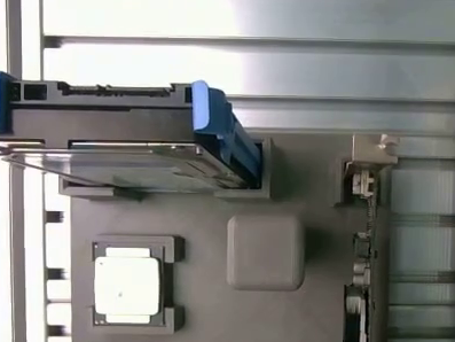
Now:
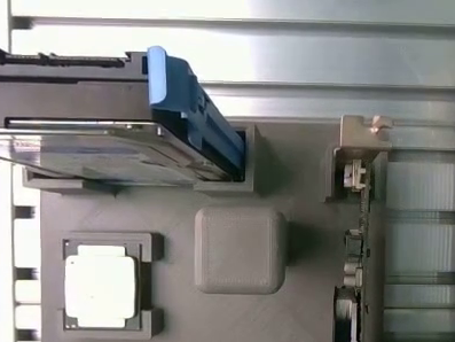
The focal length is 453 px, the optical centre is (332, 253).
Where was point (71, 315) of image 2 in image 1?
[100, 311]
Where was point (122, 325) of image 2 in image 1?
[146, 321]
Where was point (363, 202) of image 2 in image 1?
[371, 208]
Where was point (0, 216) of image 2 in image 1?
[32, 220]
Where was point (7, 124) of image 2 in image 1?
[70, 145]
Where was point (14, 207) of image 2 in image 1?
[45, 212]
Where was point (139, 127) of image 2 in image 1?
[181, 148]
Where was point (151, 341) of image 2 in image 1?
[174, 336]
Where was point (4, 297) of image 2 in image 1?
[36, 296]
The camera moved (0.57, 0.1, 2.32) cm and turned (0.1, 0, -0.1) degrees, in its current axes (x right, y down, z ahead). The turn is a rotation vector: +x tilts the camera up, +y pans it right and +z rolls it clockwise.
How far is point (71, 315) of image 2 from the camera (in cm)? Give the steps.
In image 1: (100, 311)
Lens distortion: small
Corrected for the turn = (100, 311) rotated by (-0.1, 0, 0.1) degrees = (100, 311)
Shift in x = 100 - 71 = 29 px
Pixels from centre = 100 - 332 = -232 px
Depth = (focal length * move right - pixels from centre * move ahead) / shift = (453 * 0.57 - (-232) * 2.32) / 29 = (258.21 - (-538.24)) / 29 = 796.45 / 29 = 27.5 cm
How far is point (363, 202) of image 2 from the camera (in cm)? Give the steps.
In image 1: (371, 208)
Lens distortion: small
Corrected for the turn = (371, 208) rotated by (-0.1, 0, 0.1) degrees = (371, 209)
Shift in x = 371 - 363 = 8 px, too small to triangulate
Depth ~ 21.5 cm
